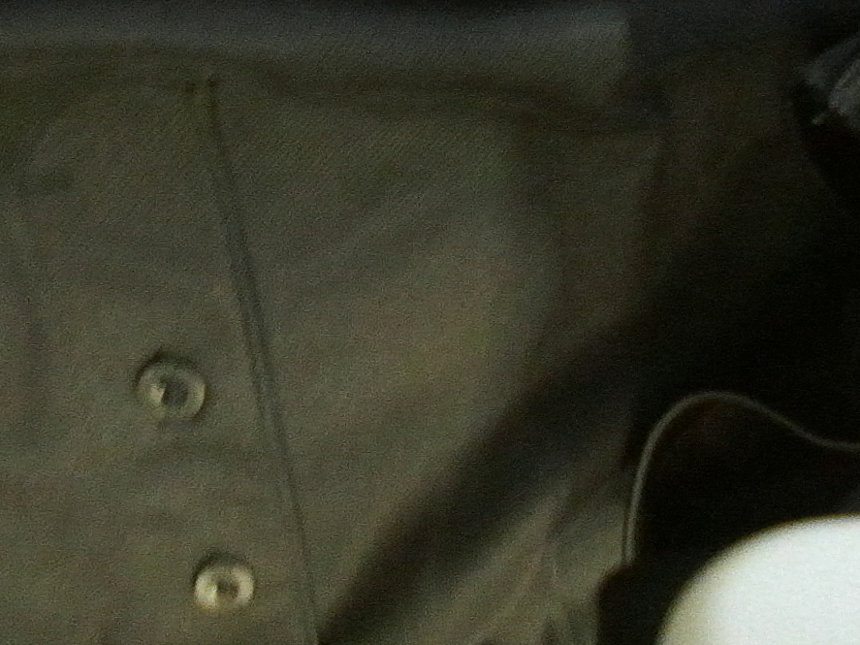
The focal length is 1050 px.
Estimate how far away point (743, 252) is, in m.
0.204
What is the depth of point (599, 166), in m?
0.188
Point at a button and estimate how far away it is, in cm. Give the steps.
Position in the image: (171, 383)
Edge pixels: (148, 363), (198, 413)
Size in pixels = √((198 - 148)² + (413 - 363)²) = 71 px
Real size ≈ 1.3 cm
Depth = focal length · real size / size in pixels = 1050 · 1.3 / 71 = 19.2 cm
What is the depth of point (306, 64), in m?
0.159
